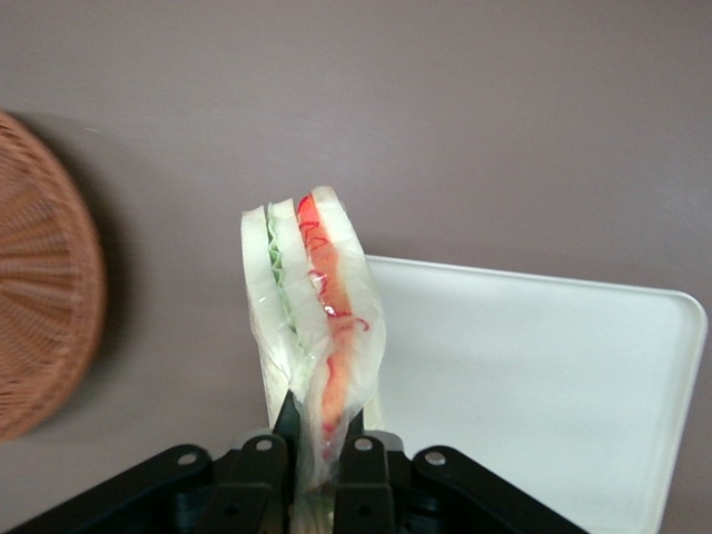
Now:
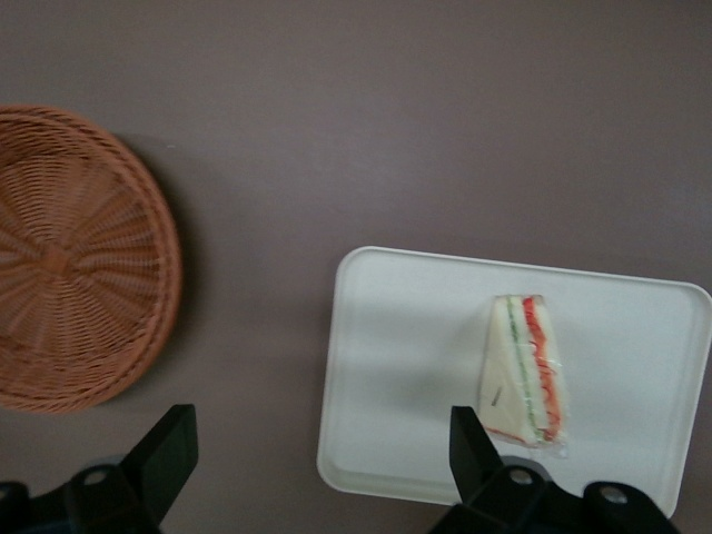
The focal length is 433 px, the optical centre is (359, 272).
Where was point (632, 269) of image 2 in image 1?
[620, 276]
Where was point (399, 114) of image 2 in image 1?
[365, 96]
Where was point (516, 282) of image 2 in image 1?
[496, 290]
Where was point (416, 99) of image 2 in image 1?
[385, 79]
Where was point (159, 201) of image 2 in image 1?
[72, 199]
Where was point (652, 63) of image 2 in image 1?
[650, 45]
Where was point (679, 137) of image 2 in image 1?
[675, 130]
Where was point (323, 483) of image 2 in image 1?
hidden
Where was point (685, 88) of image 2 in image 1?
[684, 75]
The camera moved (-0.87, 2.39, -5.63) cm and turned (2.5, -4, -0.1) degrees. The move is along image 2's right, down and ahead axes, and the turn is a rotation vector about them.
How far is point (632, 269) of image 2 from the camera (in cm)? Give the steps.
Match in image 1: (620, 276)
Lens distortion: small
Without the rotation = (620, 276) rotated by (-2.5, 4, 0.1) degrees = (663, 296)
Parallax in x = 663 − 632 = 31 px
Pixels from centre = 663 − 359 = 304 px
Depth = (focal length × move right − pixels from centre × move ahead) ÷ parallax = (433 × (-0.87) − 304 × (-5.63)) ÷ 31 = (-376.71 − (-1711.52)) ÷ 31 = 1334.81 ÷ 31 = 43.1 cm
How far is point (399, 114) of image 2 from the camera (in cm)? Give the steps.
Match in image 1: (365, 96)
Lens distortion: small
Without the rotation = (365, 96) rotated by (-2.5, 4, 0.1) degrees = (395, 117)
Parallax in x = 395 − 399 = -4 px, too small to triangulate
Depth by eye ≈ 42.5 cm
